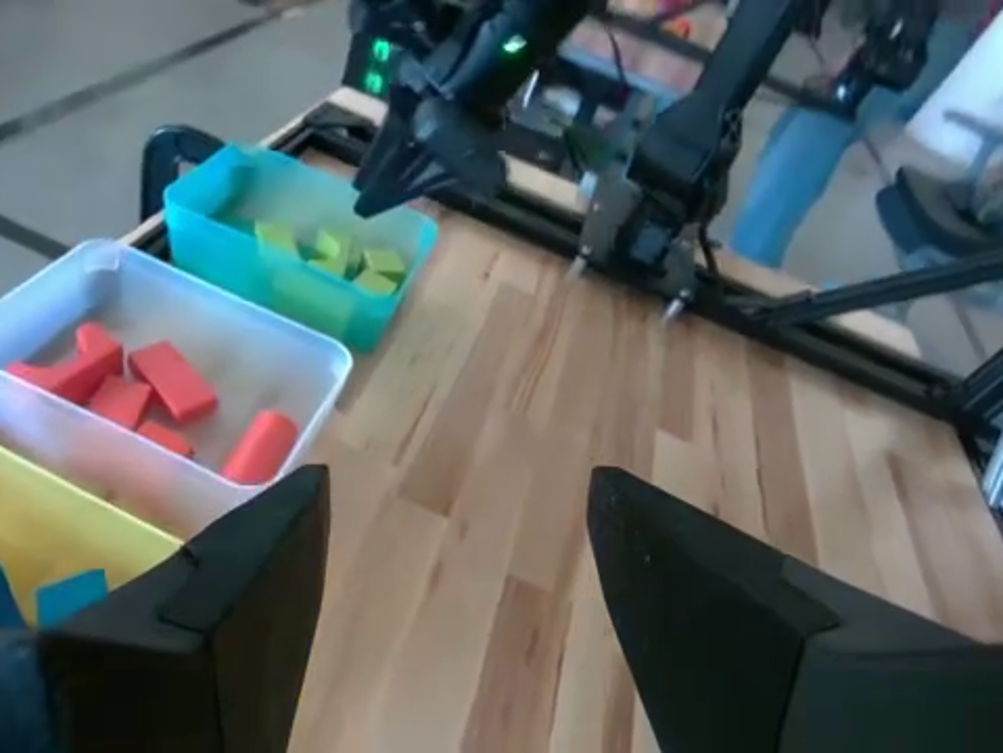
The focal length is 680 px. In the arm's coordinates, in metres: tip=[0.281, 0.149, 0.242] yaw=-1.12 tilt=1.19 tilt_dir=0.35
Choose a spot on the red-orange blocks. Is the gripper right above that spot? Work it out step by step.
Red-orange blocks: pixel (141, 394)
Spot straight below the gripper: below the image
Offset right in the image ~ -0.122 m
Offset up in the image ~ 0.228 m
Image right, in the arm's axes = (cos(yaw), sin(yaw)) = (cos(-1.12), sin(-1.12)) = (0.436, -0.900)
Image up, in the arm's axes = (-sin(yaw), cos(yaw)) = (0.900, 0.436)
Move = offset right * image right + offset up * image up = -0.122 * (0.436, -0.900) + 0.228 * (0.900, 0.436) = (0.152, 0.209) m
Target = tip + move = (0.281, 0.149) + (0.152, 0.209) = (0.433, 0.358) m
Distance to move = sqrt(0.152**2 + 0.209**2) = 0.258 m
Lined up (within 0.02 m)? 0.258 >= 0.02, so no
